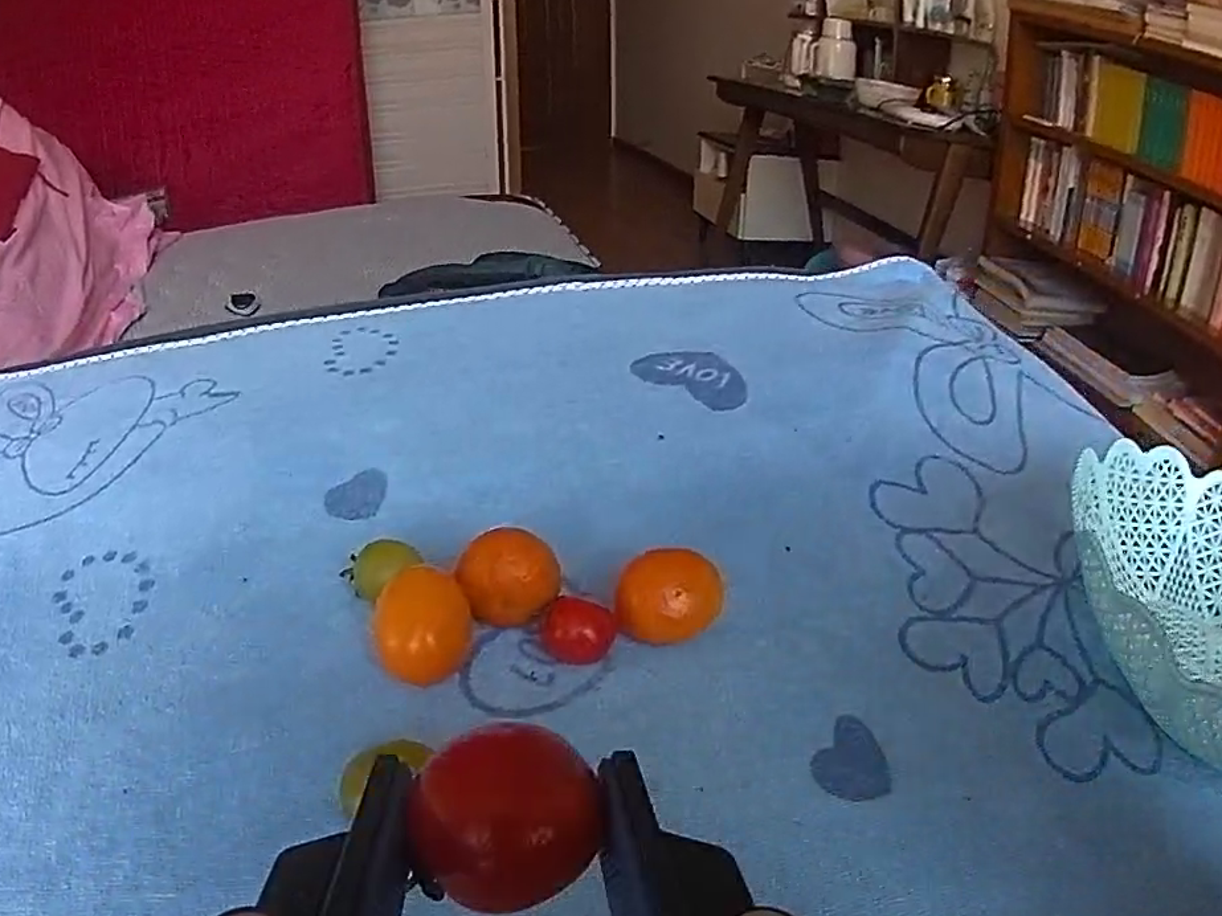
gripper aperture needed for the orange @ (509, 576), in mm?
Roughly 36 mm
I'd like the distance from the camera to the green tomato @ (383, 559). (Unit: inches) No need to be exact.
Roughly 12 in
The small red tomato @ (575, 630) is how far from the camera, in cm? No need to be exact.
Roughly 30 cm
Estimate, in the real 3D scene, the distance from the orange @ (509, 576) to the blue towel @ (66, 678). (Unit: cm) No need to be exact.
Roughly 18 cm
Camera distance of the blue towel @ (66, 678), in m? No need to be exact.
Roughly 0.29 m
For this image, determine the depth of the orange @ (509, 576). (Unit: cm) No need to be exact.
Roughly 30 cm
